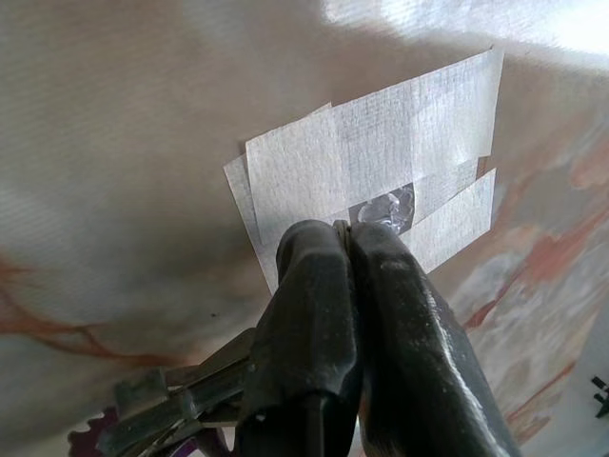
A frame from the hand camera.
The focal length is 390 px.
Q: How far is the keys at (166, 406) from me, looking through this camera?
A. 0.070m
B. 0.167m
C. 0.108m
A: C.
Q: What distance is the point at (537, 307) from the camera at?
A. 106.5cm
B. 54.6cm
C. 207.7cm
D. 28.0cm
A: D.
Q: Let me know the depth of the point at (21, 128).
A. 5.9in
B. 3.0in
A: B.
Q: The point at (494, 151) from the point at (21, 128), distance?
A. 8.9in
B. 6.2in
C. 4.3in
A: B.
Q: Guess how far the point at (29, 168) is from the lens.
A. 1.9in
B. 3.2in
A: B.
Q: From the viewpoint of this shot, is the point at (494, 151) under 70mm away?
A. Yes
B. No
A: B.
